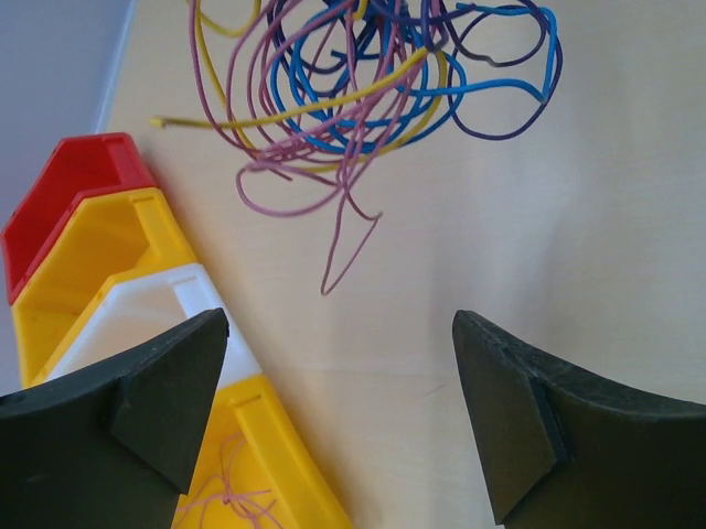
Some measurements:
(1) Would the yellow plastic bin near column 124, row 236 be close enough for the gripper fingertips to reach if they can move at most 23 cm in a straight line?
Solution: No
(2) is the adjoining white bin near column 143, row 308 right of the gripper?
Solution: No
